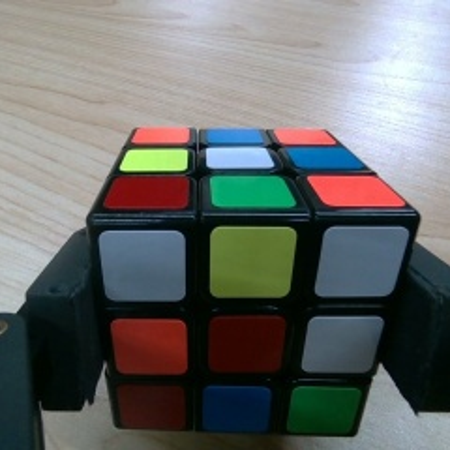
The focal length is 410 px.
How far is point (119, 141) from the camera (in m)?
0.185
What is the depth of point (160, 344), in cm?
7.7
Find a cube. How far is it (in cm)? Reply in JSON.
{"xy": [252, 261], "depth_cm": 7.0}
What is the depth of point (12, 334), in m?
0.062
